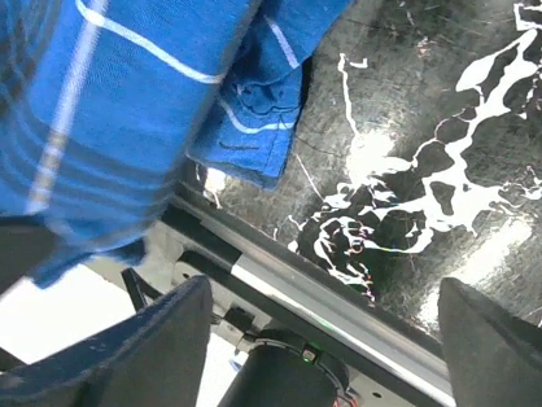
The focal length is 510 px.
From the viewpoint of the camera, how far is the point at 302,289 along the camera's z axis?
309 mm

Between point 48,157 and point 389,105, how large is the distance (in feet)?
0.389

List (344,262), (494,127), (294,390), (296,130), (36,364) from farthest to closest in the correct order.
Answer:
(294,390) → (344,262) → (296,130) → (494,127) → (36,364)

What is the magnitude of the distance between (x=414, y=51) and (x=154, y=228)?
0.211 metres

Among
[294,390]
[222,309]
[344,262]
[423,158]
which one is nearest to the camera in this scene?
[423,158]

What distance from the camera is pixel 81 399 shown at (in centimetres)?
7.1

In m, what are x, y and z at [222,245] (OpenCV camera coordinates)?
(-0.029, 0.026, 0.314)

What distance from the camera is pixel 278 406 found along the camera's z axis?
28.0 cm

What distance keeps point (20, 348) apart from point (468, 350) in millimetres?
770

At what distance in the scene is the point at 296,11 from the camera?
0.539 ft

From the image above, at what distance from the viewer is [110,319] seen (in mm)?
478

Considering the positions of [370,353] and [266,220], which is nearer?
[266,220]

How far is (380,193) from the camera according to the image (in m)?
0.213

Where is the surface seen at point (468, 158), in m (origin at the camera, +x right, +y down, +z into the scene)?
(0.072, -0.016, 0.179)

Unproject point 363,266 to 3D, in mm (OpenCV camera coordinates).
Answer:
(47, 32, 250)

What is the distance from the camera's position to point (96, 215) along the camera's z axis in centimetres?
19.2

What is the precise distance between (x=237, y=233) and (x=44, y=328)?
0.409 m

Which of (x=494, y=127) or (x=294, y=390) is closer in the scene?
(x=494, y=127)

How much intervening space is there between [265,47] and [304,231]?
0.338 feet

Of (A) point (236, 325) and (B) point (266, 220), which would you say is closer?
(B) point (266, 220)

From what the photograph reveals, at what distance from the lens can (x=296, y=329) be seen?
1.000ft

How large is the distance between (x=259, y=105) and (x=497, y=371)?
0.436 ft

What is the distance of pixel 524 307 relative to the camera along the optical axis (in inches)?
8.38
